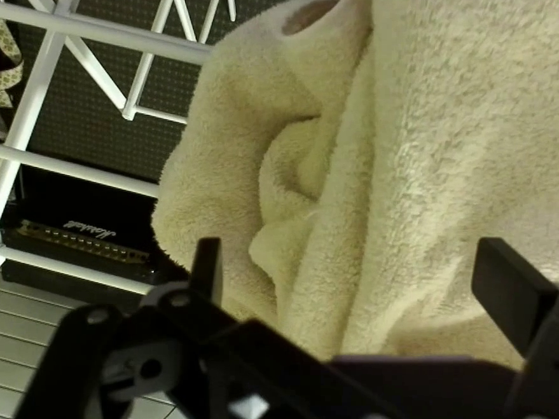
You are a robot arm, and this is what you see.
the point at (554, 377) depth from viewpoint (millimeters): 83
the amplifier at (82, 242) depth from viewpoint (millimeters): 1291
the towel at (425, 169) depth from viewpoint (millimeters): 186
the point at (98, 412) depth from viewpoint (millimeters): 82
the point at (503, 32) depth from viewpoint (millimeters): 185
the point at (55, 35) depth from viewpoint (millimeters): 451
